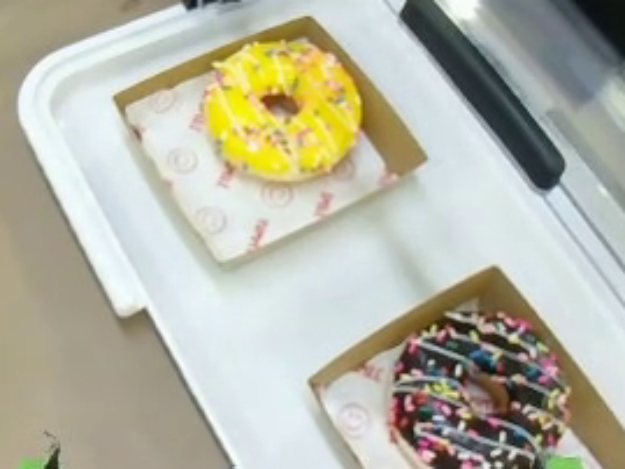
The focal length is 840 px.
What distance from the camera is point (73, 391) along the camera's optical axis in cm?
43.0

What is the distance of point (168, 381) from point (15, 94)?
218 millimetres

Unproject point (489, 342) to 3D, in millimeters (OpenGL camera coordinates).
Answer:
(91, -56, -426)

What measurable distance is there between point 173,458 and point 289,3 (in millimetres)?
309

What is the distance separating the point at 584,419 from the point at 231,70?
286mm

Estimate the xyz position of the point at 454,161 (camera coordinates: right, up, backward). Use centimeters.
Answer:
(8.9, 4.6, -52.3)

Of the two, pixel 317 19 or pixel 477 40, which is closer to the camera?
pixel 477 40

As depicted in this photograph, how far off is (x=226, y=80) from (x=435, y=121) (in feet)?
0.46

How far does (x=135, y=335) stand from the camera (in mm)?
449

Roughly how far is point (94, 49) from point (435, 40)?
0.873 feet

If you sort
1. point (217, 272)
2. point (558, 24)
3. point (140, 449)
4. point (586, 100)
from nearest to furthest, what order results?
1. point (586, 100)
2. point (558, 24)
3. point (140, 449)
4. point (217, 272)

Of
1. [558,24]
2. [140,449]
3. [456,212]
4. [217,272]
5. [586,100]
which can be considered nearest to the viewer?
[586,100]

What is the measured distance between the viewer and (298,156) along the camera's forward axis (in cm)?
48.1

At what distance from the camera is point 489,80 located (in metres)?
0.30

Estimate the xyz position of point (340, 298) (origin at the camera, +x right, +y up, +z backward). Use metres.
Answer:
(0.016, -0.036, -0.471)

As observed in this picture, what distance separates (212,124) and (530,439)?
25.1cm

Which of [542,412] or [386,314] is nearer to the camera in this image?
[542,412]

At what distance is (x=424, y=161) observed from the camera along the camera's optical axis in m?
0.49

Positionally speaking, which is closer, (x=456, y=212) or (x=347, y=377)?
(x=347, y=377)

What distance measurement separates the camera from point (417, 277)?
0.48 meters

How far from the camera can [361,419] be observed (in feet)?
1.42

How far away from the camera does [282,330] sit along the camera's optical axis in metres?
0.46

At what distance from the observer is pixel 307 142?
0.48m
